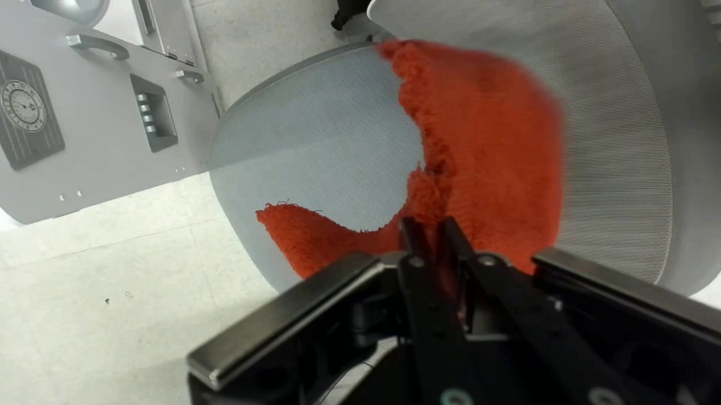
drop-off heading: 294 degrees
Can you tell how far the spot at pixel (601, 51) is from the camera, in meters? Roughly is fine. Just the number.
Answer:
0.39
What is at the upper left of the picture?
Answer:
It is a grey panel with handles and a round dial on it.
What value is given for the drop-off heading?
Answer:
294 degrees
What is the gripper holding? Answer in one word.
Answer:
Towel
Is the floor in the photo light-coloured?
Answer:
Yes, the floor is light-coloured.
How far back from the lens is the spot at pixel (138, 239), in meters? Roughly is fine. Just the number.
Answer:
1.27
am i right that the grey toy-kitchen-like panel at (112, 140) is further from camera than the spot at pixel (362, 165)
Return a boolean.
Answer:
false
